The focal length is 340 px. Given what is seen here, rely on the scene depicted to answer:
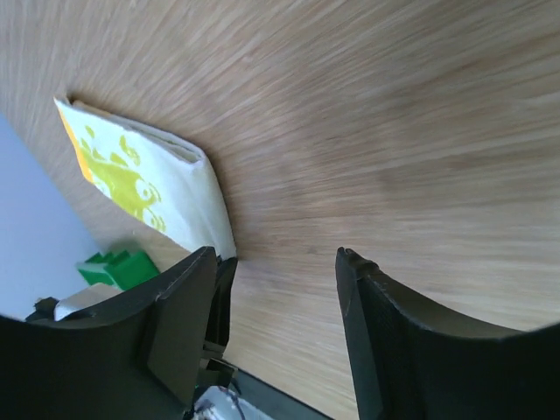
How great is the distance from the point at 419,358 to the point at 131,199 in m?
0.36

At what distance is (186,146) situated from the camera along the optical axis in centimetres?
25.6

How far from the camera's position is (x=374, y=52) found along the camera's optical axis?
133 mm

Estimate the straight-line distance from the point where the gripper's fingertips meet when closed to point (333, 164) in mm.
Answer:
60

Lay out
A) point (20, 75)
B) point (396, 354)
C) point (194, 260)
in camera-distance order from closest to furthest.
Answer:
point (396, 354)
point (194, 260)
point (20, 75)

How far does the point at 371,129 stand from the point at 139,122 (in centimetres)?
22.4

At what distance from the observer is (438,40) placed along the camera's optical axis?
11.7cm

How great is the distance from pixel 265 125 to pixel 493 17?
0.12m

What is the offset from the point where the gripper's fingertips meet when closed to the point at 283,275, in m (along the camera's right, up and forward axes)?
(0.005, -0.036, 0.132)

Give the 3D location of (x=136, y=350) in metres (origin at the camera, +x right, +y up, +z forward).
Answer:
(-0.029, -0.028, 0.067)

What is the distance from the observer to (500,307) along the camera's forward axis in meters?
0.16

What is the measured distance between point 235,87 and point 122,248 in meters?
0.53

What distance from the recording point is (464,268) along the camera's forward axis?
16.1 centimetres

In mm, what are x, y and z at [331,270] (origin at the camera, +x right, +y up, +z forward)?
(34, -42, 234)

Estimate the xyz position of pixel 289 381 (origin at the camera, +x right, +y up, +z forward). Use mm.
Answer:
(10, -212, 422)

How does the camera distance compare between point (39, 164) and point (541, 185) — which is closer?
point (541, 185)

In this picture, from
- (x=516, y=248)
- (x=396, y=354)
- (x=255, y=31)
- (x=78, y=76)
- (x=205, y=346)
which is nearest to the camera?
(x=396, y=354)

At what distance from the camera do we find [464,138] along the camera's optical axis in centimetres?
12.9

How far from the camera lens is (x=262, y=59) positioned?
0.17 meters

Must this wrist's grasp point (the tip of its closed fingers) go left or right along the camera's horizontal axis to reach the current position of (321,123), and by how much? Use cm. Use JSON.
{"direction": "right", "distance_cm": 2.3}

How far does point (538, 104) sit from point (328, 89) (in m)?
0.08

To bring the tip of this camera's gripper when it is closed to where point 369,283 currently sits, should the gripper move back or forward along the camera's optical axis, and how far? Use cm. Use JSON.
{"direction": "back", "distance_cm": 5.3}

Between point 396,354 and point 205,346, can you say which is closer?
point 396,354

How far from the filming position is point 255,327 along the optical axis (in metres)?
0.40

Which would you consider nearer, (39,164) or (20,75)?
(20,75)

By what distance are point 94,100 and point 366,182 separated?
301 mm

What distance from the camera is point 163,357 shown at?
81mm
